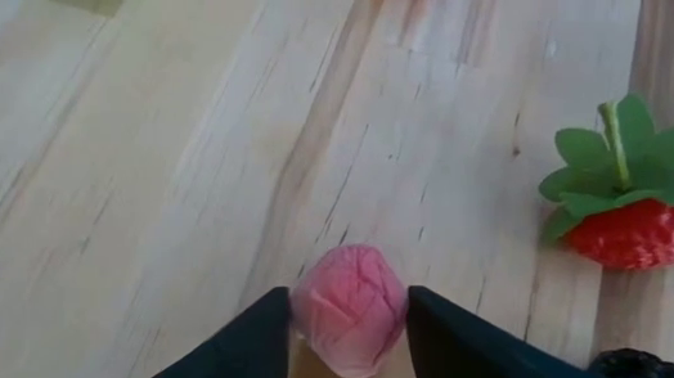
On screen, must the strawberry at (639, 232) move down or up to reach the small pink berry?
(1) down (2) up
(1)
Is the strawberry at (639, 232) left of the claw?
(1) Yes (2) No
(2)
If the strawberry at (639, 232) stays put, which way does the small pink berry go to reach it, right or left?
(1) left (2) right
(2)
